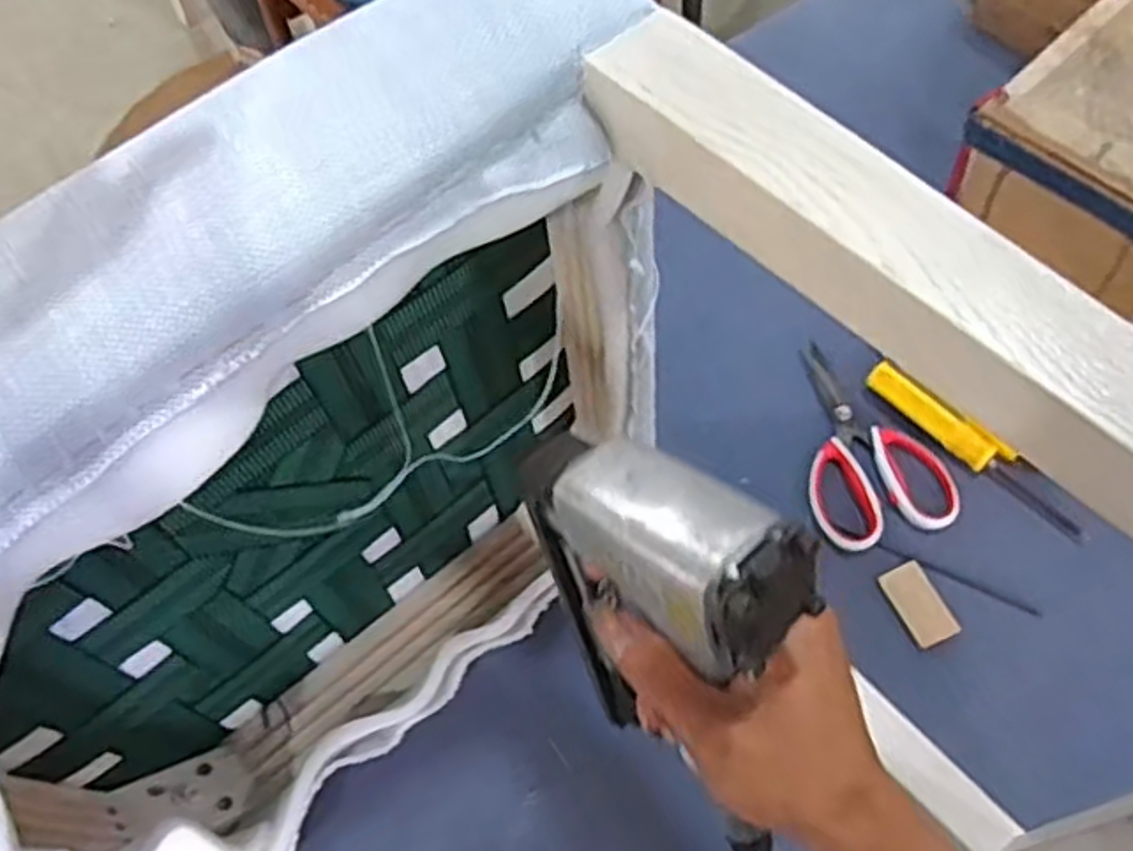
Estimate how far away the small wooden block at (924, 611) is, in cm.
73.8
